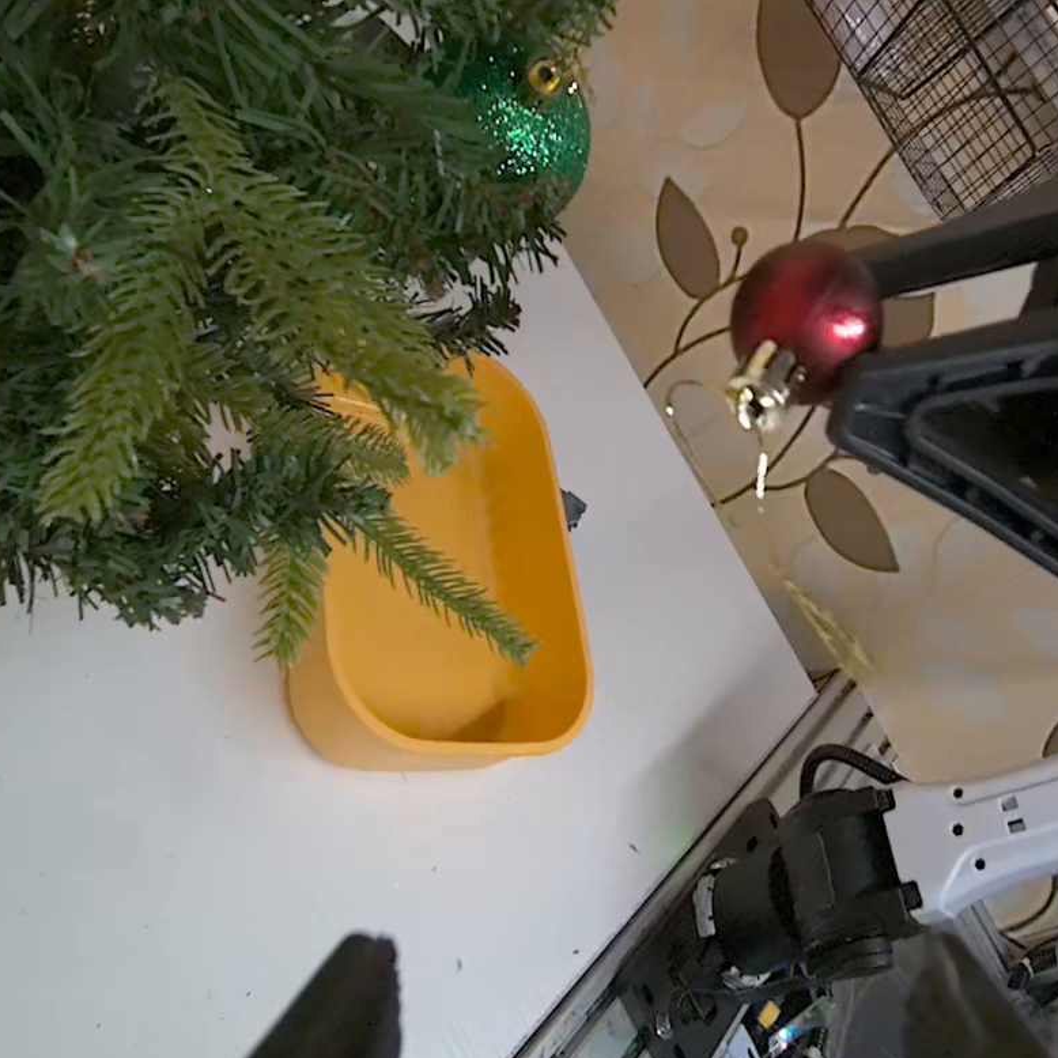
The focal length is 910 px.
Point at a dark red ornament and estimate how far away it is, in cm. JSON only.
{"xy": [809, 305], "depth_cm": 15.8}
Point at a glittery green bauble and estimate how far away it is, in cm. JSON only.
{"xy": [537, 117], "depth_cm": 25.1}
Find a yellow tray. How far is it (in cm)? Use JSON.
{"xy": [446, 690], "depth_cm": 52.0}
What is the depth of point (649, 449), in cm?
78.4
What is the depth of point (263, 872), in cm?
40.6
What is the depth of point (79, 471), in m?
0.16
